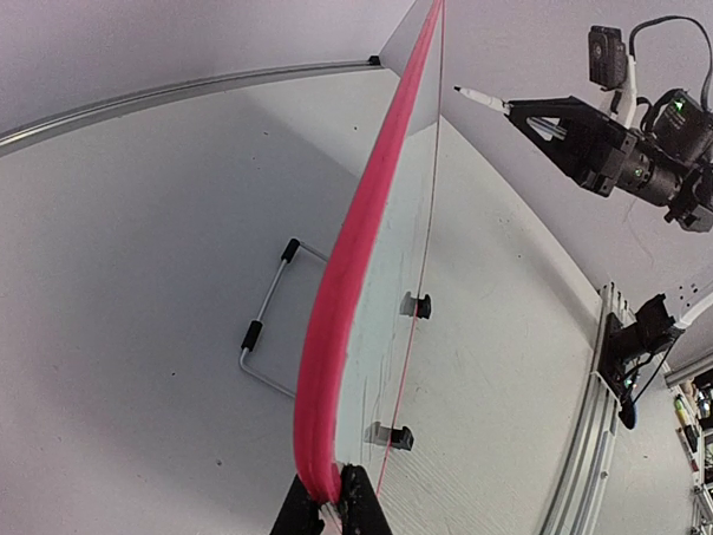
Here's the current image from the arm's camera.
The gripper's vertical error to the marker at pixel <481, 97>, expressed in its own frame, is 9.4 centimeters up.
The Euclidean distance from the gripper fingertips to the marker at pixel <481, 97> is 32.1 centimeters.
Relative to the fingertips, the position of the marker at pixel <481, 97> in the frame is higher.
